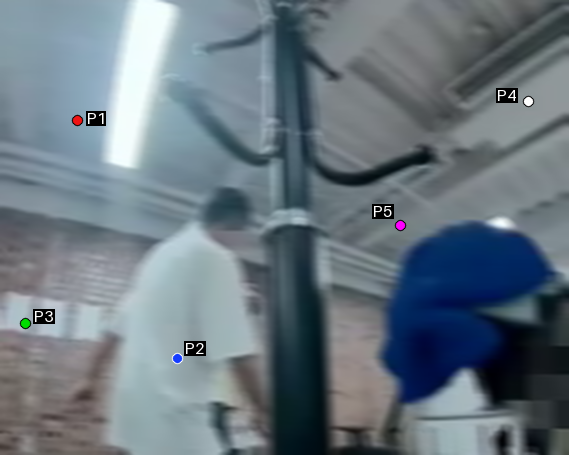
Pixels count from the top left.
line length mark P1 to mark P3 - 155 cm.
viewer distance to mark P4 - 186 cm.
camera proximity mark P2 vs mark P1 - Mark P2.
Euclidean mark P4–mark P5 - 164 cm.
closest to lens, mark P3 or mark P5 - Mark P3.
